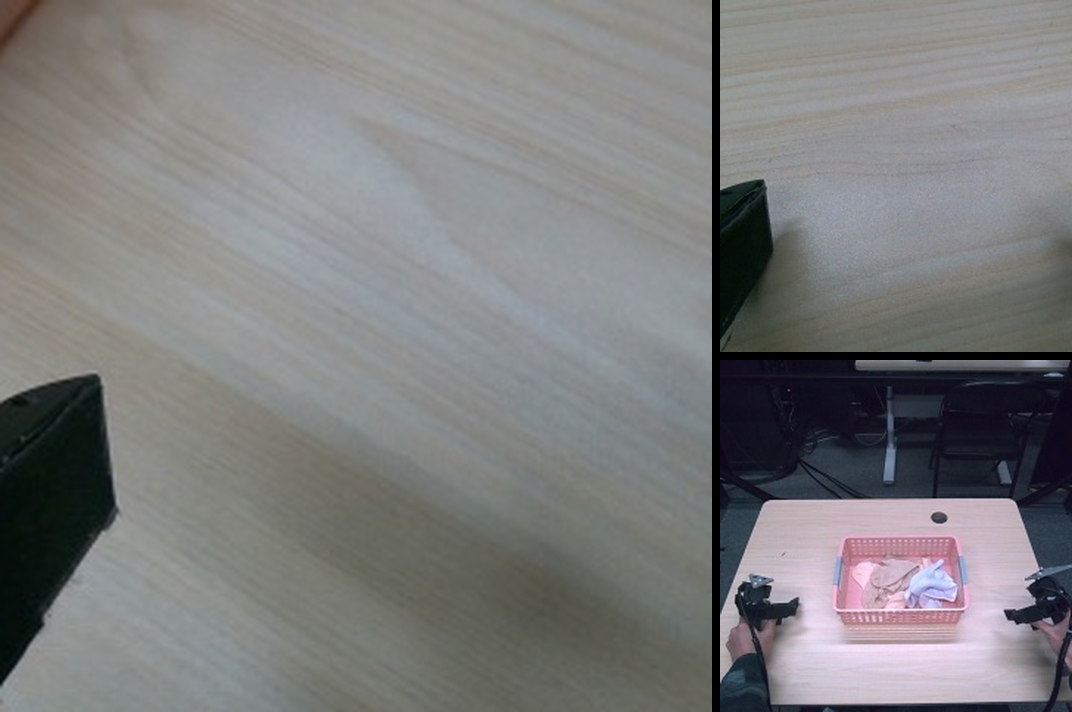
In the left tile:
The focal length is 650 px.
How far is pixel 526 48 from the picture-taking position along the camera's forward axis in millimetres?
155

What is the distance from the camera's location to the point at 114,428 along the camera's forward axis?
0.138 m

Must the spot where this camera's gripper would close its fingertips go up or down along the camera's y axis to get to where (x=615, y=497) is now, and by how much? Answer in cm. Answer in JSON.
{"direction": "down", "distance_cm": 2.2}

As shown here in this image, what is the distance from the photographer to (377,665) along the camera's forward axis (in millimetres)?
124

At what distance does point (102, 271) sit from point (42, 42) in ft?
0.217

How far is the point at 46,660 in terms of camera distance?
0.127 m

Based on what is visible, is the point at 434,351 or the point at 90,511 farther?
the point at 434,351

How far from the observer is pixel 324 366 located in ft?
0.455

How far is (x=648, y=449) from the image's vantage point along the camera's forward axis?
131 millimetres

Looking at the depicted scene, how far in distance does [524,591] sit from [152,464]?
0.080 meters

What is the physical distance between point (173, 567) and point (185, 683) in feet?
0.072

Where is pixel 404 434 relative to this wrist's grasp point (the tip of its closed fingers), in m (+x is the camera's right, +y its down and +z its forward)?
(0.000, 0.010, 0.022)

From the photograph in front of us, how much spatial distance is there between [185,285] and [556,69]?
101 millimetres

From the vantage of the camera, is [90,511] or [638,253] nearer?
[90,511]

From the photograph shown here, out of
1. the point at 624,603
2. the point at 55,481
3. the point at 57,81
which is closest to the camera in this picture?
the point at 55,481

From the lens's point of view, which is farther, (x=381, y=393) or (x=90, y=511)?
(x=381, y=393)

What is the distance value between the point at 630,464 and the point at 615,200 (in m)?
0.059

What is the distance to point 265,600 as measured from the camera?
12.8 centimetres

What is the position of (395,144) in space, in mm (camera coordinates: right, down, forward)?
(10, -50, 151)

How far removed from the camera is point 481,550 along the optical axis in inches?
5.04

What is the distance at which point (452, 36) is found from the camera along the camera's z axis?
15.7 cm

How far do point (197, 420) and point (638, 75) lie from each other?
0.130 m

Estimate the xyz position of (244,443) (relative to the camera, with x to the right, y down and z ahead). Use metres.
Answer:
(-0.023, 0.018, 0.136)

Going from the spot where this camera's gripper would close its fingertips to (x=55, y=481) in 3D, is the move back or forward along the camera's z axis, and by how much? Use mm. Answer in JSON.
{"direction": "back", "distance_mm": 39}

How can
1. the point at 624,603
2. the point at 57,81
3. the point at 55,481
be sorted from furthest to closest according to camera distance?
the point at 57,81
the point at 624,603
the point at 55,481

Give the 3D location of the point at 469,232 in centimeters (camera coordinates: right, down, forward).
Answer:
(2.6, -2.8, 14.4)

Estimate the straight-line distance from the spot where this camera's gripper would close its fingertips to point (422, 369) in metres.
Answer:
0.026
